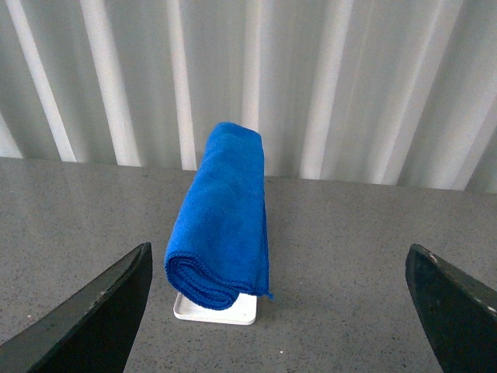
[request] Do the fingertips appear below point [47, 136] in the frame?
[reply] Yes.
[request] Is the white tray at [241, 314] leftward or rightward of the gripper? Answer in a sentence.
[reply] For the white tray, it's left.
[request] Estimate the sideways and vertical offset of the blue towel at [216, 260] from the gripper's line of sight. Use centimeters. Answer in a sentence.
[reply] Move 3.9cm to the left and 13.3cm down to align with the blue towel.
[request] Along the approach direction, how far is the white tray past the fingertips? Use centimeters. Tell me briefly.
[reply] Something like 19.0cm.
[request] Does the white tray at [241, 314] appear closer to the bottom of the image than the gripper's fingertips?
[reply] Yes.
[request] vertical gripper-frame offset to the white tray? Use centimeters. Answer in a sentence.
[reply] It's 27.0cm down.
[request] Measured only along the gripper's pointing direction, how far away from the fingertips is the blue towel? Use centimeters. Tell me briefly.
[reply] Estimated 14.3cm.
